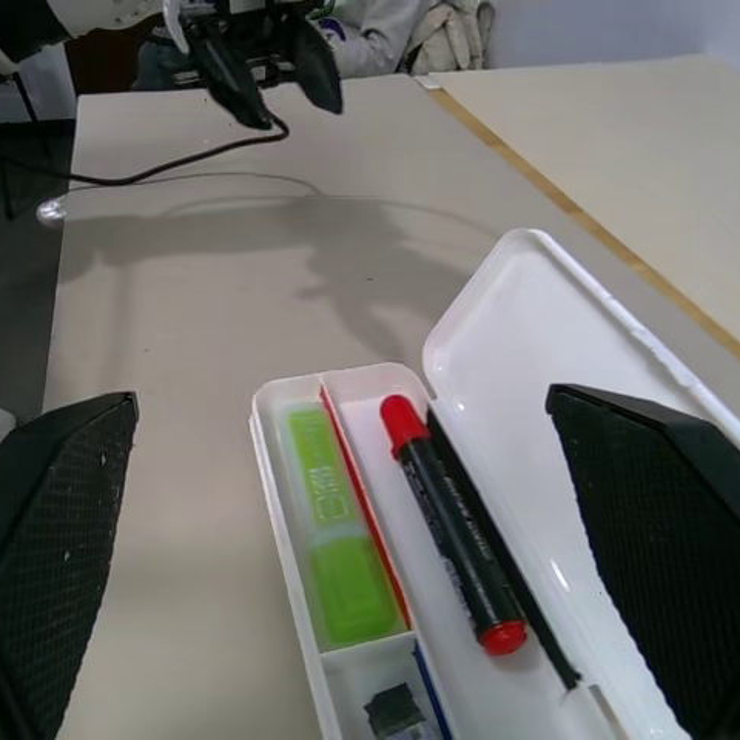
<question>Turning the camera which way, right or left, would succeed in moving the red marker seen at (498, 623) toward the centre of the frame?</question>
<answer>right</answer>
<question>If you number the objects in this photo along a horizontal line so that the stubby lime-green marker seen at (358, 602) gets a smaller number than the red marker seen at (498, 623), do you start counting from the left or right?</question>
<answer>left</answer>
